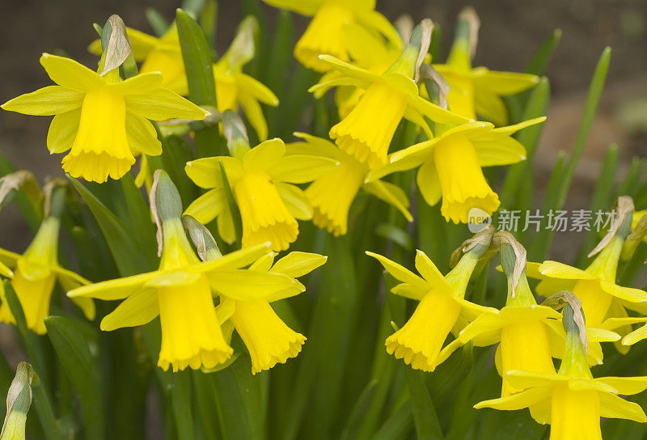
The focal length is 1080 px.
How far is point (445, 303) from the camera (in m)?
0.307
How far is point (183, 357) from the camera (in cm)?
28.0
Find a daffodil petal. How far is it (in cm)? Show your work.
Pixel: (249, 284)
Endpoints: (209, 282), (302, 286)
Apparent size = √((302 - 209)² + (286 - 282)²) = 93 px
Physical size ≈ 2.5 cm
Depth = focal length · physical size / apparent size = 1080 · 2.5 / 93 = 29.0 cm
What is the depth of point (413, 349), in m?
0.303
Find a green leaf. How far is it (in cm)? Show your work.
Pixel: (198, 76)
Endpoints: (183, 11), (211, 155)
Apparent size = √((211 - 183)² + (155 - 11)²) = 147 px
Physical size ≈ 4.7 cm
Depth = focal length · physical size / apparent size = 1080 · 4.7 / 147 = 34.5 cm
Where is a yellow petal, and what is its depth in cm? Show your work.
Pixel: (162, 106)
Endpoints: (125, 100), (206, 112)
Apparent size = √((206 - 125)² + (112 - 100)²) = 82 px
Physical size ≈ 2.3 cm
Depth = focal length · physical size / apparent size = 1080 · 2.3 / 82 = 30.3 cm
